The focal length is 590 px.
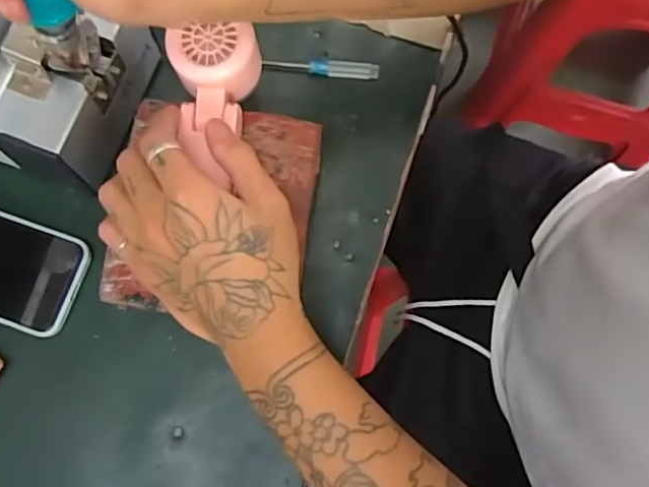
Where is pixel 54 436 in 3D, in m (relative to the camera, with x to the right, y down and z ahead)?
(-0.189, 0.135, 0.394)

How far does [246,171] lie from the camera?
1.170ft

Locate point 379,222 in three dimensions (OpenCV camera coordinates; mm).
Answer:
(40, -15, 438)

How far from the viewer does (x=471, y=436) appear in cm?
52.6

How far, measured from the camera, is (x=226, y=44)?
14.97 inches

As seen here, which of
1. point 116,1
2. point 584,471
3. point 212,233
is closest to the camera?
point 116,1

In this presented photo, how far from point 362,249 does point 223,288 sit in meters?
0.135

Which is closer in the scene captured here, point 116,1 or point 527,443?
point 116,1

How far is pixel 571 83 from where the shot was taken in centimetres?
138.2

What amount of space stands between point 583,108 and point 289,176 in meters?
0.877

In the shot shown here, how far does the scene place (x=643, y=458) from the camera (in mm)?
306

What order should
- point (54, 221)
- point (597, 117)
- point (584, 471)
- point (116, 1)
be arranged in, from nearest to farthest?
point (116, 1)
point (584, 471)
point (54, 221)
point (597, 117)

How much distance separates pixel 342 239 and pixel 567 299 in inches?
6.40

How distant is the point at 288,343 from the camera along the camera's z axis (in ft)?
1.092

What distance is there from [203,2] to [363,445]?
252 millimetres

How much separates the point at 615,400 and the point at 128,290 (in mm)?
303

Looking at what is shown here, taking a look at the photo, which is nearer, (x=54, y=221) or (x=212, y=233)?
(x=212, y=233)

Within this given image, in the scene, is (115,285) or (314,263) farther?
(314,263)

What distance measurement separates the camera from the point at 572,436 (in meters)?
0.379

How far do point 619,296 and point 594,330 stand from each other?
0.028 meters

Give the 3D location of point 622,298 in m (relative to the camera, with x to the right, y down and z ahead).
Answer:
(0.173, 0.033, 0.350)

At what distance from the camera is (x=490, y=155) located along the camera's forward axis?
63.4 cm

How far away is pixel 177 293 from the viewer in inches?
13.63
